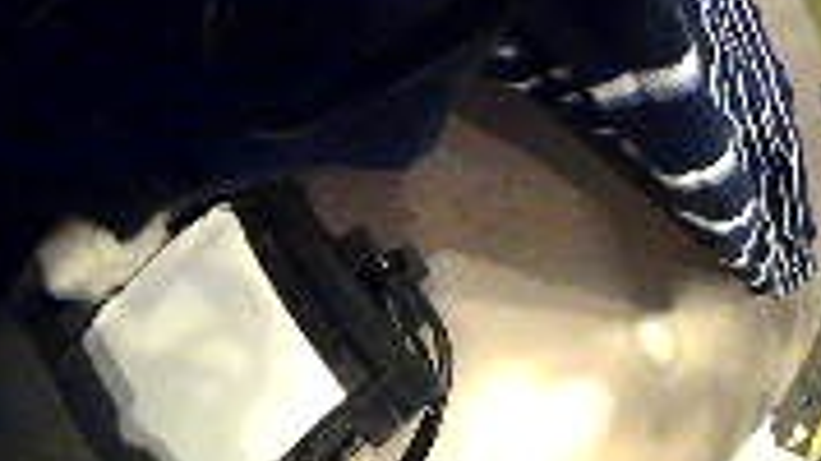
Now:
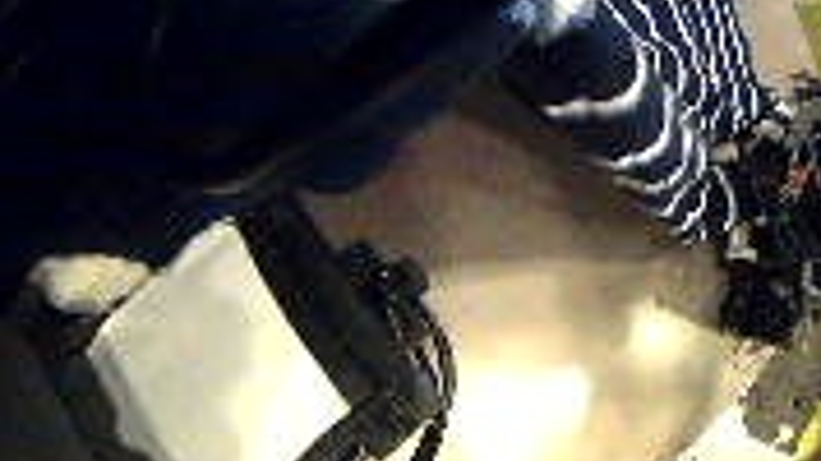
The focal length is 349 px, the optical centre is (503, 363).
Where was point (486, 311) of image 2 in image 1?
[494, 335]
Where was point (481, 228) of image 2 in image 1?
[484, 235]
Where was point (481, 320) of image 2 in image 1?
[489, 347]
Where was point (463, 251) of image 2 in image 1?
[463, 264]
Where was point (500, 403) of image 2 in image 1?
[514, 443]
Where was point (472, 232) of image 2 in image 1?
[473, 241]
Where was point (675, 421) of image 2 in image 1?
[709, 446]
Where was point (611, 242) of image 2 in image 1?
[636, 247]
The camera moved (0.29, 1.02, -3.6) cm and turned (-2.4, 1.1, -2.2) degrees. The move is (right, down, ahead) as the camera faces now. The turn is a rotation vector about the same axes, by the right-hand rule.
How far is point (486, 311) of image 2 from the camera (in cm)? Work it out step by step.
In image 1: (494, 335)
Lens distortion: small
Corrected for the turn = (494, 335) rotated by (2.4, -1.1, 2.2) degrees = (489, 320)
Shift in y = 320 - 311 = 9 px, too small to triangulate
Estimated depth: about 20.5 cm
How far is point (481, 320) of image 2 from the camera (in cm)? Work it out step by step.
In image 1: (489, 347)
Lens distortion: small
Corrected for the turn = (489, 347) rotated by (2.4, -1.1, 2.2) degrees = (483, 332)
Shift in y = 332 - 320 = 12 px
Pixels from centre = 332 - 363 = -31 px
Depth = (focal length * move down - pixels from centre * move ahead) / shift = (349 * 1.02 - (-31) * (-3.6)) / 12 = (355.98 - 111.6) / 12 = 244.38 / 12 = 20.4 cm
